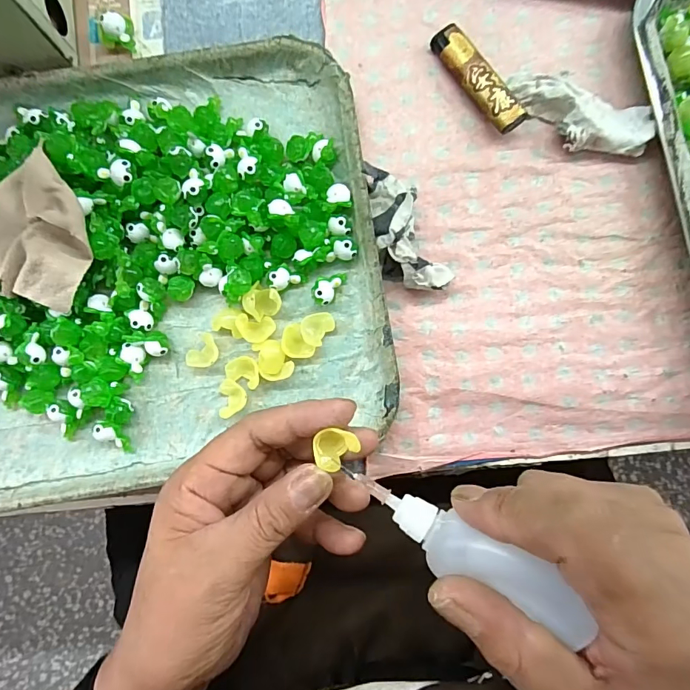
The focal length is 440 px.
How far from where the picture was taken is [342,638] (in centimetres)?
24.8

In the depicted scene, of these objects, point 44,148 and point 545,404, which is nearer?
point 44,148

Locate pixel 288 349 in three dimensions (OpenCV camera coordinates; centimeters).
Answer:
(-3.6, 0.3, 27.8)

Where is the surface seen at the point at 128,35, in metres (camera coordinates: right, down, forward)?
(-0.142, -0.203, 0.290)

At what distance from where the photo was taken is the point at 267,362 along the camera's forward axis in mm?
273

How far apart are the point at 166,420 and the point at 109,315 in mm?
74

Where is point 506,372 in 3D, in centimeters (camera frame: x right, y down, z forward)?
(10.7, 1.8, 29.2)

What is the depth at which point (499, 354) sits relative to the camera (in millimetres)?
293

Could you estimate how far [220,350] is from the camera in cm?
28.5

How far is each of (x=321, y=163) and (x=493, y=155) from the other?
11.6cm

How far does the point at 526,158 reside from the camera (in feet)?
0.975

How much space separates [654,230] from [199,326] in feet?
1.011

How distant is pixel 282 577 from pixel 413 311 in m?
0.191

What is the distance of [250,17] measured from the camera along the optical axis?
299mm

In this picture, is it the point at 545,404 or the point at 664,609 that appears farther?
the point at 545,404

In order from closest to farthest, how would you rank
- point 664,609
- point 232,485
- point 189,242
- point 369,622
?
point 664,609 < point 232,485 < point 369,622 < point 189,242

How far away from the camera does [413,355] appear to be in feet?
0.959

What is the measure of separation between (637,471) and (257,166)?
3.583 feet

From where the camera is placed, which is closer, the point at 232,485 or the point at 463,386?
the point at 232,485

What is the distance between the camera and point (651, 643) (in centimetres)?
13.7

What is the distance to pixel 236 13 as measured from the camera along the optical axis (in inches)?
11.78

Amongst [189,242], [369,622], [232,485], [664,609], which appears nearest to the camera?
[664,609]

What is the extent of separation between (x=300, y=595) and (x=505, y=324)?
21.4 centimetres
